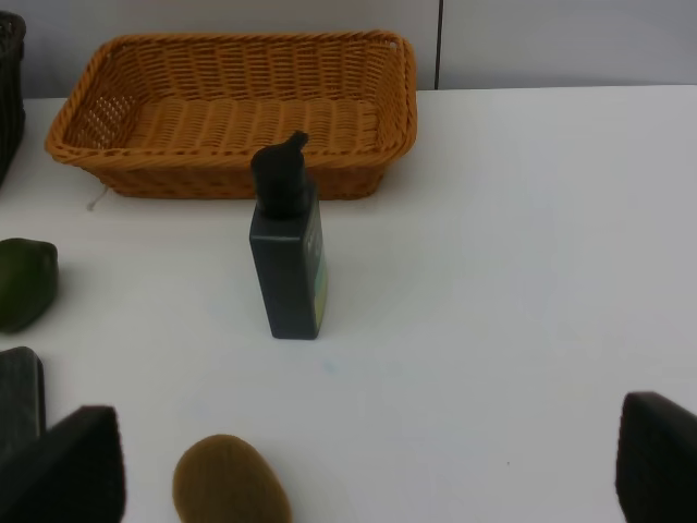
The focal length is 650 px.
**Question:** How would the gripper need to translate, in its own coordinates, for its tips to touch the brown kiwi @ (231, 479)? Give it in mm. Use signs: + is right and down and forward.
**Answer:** [-66, +169, +187]

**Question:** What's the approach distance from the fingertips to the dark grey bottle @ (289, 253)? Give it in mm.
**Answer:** 262

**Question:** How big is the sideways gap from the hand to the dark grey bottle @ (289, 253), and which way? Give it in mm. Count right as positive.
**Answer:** -37

